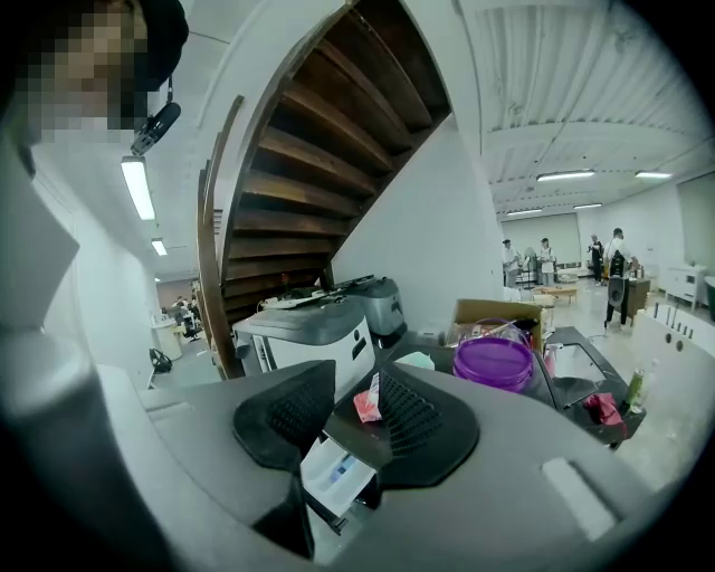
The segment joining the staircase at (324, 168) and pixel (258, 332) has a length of 105 centimeters.
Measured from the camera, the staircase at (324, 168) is 99 centimeters away.
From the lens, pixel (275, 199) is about 100 centimeters away.
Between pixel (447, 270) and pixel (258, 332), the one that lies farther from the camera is pixel (447, 270).
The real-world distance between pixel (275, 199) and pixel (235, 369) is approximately 149 centimeters.
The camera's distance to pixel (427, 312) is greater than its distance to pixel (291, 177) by 49 centimeters.
